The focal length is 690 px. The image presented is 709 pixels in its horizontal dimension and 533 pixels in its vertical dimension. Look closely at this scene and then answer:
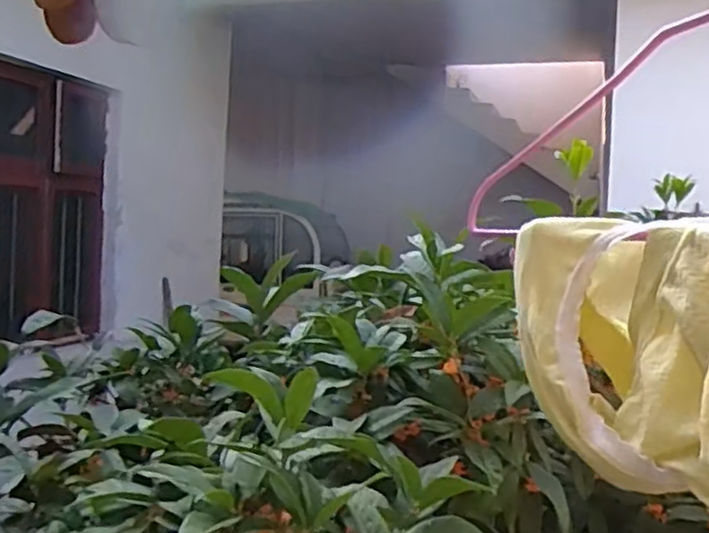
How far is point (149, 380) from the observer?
107.4 cm

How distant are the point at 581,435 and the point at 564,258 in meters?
0.113

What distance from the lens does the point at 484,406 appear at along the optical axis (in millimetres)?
627

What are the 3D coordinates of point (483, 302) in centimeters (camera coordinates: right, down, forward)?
(11.5, 3.2, 61.0)

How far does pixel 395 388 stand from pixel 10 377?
50.2 centimetres

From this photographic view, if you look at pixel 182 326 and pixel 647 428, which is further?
pixel 182 326

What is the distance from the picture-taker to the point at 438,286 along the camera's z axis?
2.106ft

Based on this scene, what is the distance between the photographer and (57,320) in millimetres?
957

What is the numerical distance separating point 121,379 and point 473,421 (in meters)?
0.610

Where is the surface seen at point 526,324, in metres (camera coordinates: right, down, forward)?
(0.113, 0.038, 0.449)

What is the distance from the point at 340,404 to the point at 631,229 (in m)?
0.390

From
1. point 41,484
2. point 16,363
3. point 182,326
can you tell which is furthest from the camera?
point 182,326

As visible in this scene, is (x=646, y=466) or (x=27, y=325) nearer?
(x=646, y=466)

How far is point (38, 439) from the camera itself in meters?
0.869

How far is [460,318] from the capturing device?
24.08 inches

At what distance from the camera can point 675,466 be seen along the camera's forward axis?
13.91 inches

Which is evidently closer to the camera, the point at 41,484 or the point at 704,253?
the point at 704,253

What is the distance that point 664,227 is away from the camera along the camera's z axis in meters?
0.384

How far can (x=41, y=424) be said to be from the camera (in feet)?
2.802

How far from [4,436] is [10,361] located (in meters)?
0.109

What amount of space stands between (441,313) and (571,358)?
0.217m

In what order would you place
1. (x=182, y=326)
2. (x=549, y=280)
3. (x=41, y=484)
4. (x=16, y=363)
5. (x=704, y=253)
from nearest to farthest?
(x=704, y=253)
(x=549, y=280)
(x=41, y=484)
(x=16, y=363)
(x=182, y=326)

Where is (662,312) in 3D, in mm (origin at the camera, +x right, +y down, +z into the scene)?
(174, 26, 384)
